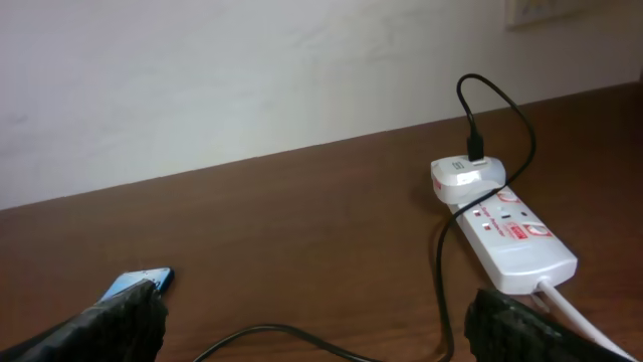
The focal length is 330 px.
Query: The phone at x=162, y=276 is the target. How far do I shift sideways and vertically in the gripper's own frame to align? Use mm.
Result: Left 180 millimetres, then down 182 millimetres.
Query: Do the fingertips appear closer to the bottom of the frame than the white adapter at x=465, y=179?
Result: Yes.
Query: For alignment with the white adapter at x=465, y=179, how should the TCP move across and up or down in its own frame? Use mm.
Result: Right 151 millimetres, then down 68 millimetres.
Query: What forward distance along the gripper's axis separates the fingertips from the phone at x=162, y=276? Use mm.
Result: 219 millimetres.
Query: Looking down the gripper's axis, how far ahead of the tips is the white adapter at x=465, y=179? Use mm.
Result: 236 millimetres.
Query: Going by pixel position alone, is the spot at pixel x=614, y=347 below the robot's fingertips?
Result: Yes.
